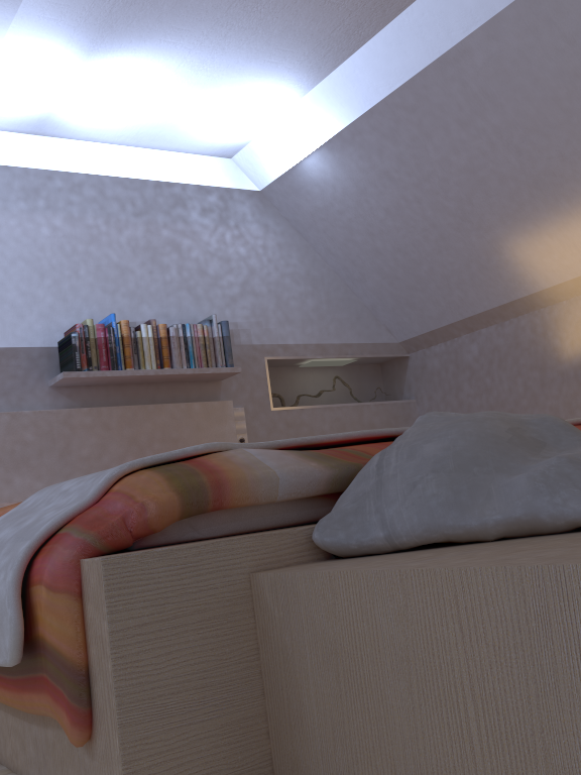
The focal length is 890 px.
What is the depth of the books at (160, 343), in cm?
444.8
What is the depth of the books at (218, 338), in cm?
462.3
